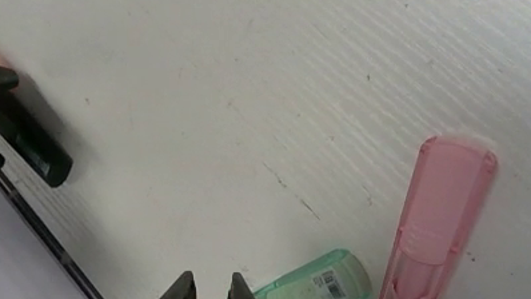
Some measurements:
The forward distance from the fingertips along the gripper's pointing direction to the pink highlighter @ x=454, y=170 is 6 centimeters.
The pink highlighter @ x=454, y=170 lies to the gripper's right.
